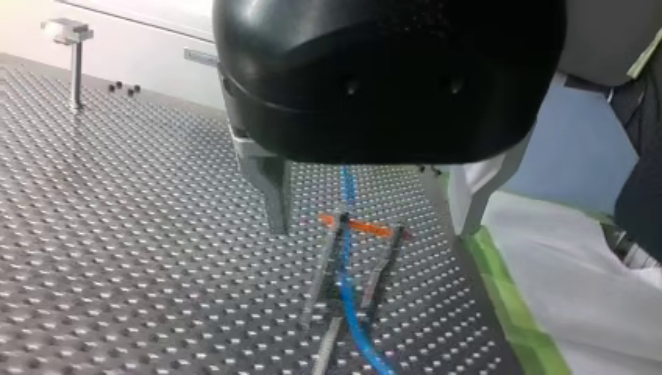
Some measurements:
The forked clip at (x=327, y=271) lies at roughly 209 millimetres from the camera.
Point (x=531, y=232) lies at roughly 717 millimetres from the camera.
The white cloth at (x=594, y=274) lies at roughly 654 millimetres from the camera.
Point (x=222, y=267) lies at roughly 423 millimetres from the camera.
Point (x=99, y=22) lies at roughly 1277 millimetres from the camera.
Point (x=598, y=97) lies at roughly 1257 millimetres from the camera.
